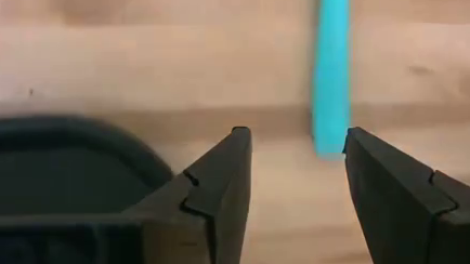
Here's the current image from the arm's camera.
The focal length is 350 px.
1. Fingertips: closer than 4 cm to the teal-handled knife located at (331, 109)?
no
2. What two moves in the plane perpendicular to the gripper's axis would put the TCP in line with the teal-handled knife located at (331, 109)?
right: 2.0 cm and down: 2.2 cm
